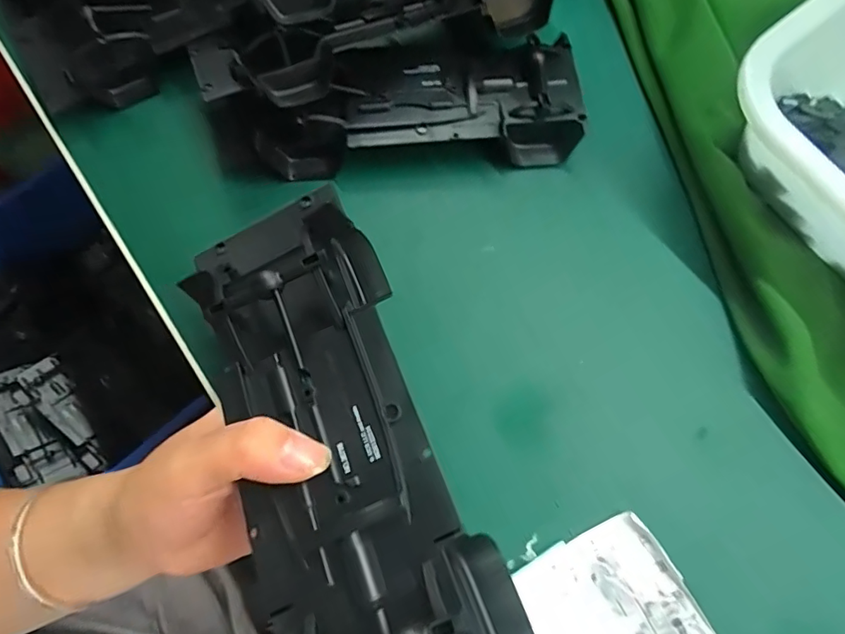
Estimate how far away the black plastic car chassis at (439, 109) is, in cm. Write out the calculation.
Opposite edges: (253, 124), (583, 100)
Real size ~ 17.9 cm
Size in pixels = sqrt((583 - 253)**2 + (124 - 100)**2) = 331 px
Focal length ~ 500 px
Distance = focal length * real size / size in pixels = 500 * 17.9 / 331 = 27.0 cm
